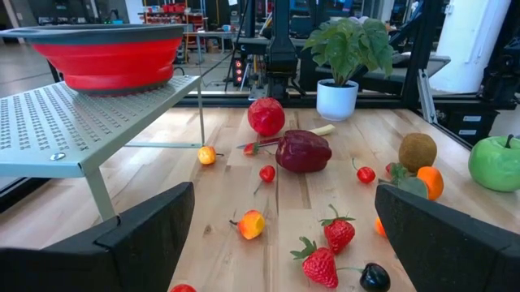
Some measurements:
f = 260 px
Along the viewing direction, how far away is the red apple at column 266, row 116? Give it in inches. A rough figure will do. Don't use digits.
Twenty-one inches.
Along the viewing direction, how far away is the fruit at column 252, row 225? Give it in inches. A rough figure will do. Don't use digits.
Twelve inches.
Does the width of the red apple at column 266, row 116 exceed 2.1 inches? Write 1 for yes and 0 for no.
1
